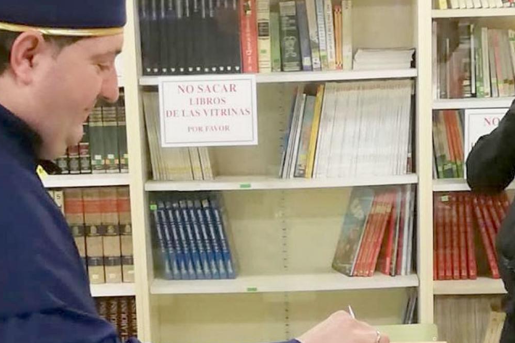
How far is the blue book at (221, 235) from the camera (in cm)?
341.6
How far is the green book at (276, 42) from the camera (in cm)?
329.5
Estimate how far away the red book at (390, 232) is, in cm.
340.6
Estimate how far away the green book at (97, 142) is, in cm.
334.8
